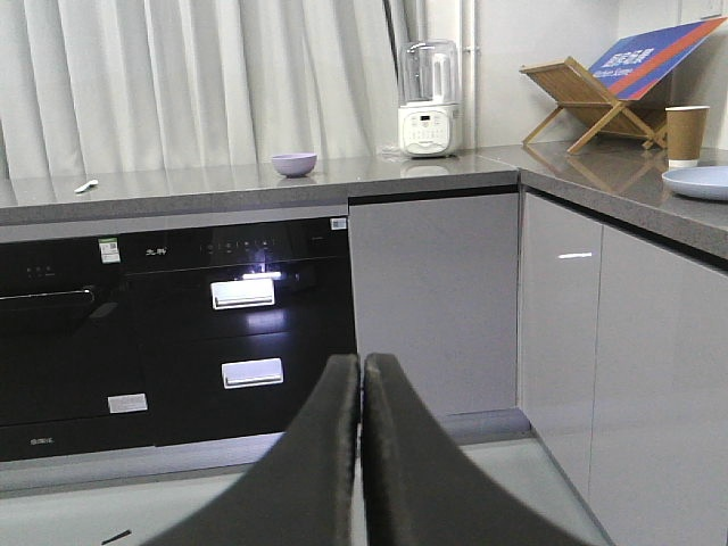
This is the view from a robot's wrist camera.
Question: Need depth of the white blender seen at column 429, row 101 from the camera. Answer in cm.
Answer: 181.4 cm

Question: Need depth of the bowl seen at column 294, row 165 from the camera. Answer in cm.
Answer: 156.4 cm

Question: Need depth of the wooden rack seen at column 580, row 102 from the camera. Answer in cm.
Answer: 177.9 cm

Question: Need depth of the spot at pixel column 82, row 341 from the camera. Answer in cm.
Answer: 151.5 cm

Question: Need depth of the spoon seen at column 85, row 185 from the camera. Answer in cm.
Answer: 163.1 cm

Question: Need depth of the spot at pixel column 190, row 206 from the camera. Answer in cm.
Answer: 142.8 cm

